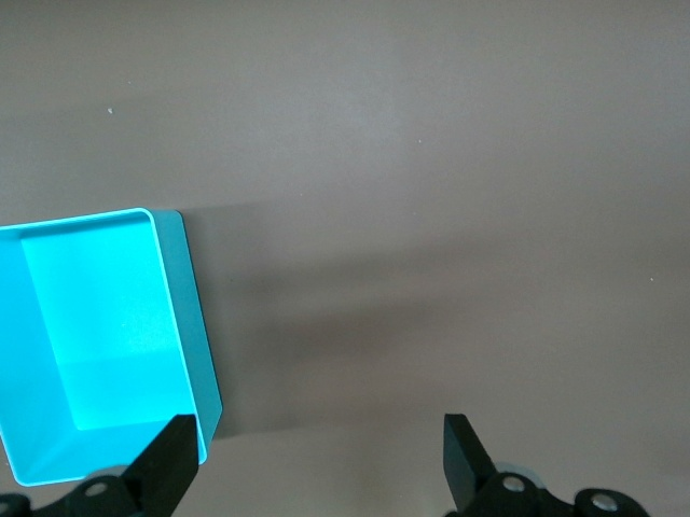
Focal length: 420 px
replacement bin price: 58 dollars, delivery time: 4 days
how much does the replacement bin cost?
58 dollars

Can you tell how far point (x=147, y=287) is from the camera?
568 millimeters

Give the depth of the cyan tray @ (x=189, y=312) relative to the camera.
523 millimeters

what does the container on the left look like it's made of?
it looks like it's made of plastic.

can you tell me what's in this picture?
an empty bright blue bin sits on a plain grey-brown surface, with two black gripper fingers poking in at the bottom.

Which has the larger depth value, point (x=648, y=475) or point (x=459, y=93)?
point (x=648, y=475)

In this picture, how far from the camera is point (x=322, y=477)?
632 millimeters

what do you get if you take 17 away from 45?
you get 28.

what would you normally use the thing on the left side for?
it's normally used for holding or sorting small items.

